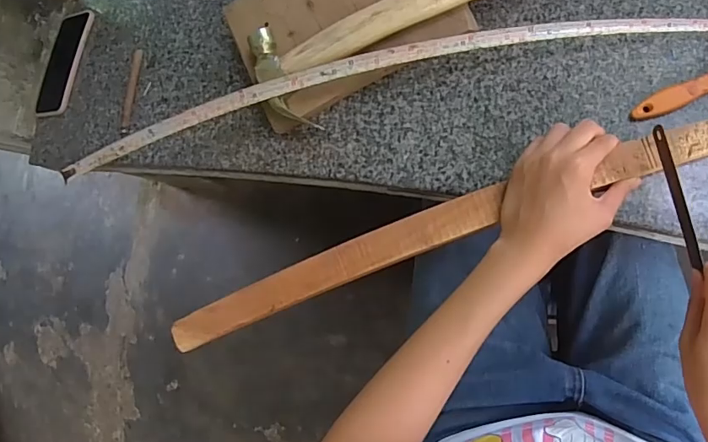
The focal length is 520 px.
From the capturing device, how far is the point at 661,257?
0.458 metres

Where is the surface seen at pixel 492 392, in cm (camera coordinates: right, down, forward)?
(13.2, 16.6, 46.7)

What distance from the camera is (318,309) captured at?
3.585 ft

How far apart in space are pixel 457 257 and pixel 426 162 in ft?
0.390

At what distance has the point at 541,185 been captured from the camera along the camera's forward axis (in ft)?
1.258

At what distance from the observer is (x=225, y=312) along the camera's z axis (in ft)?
1.627

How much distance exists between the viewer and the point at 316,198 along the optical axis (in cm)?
111.0

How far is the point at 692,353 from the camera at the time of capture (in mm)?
307

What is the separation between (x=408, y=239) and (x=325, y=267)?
79 mm

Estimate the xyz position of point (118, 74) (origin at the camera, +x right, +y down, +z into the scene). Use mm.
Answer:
(-320, -201, 617)

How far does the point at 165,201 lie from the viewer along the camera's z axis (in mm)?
1283

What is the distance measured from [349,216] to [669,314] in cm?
73.1

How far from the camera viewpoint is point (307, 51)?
18.32 inches

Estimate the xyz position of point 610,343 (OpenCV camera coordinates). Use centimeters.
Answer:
(25.7, 12.1, 46.4)

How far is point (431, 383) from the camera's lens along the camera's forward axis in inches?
14.68
